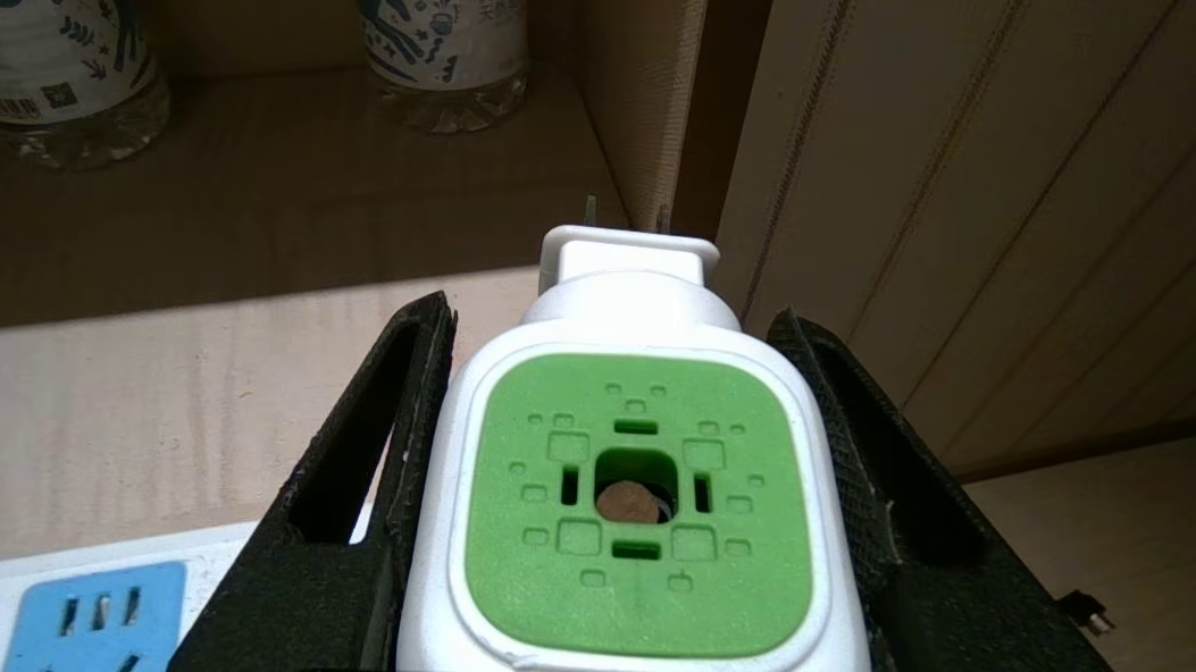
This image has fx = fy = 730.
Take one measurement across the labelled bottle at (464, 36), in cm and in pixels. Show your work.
True size: about 6.6 cm
Edges: (365, 40), (526, 35)
Size in the image = sqrt((526 - 365)^2 + (40 - 35)^2) = 161 px
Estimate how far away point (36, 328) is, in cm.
25.2
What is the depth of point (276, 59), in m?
0.352
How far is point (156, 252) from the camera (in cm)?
27.7
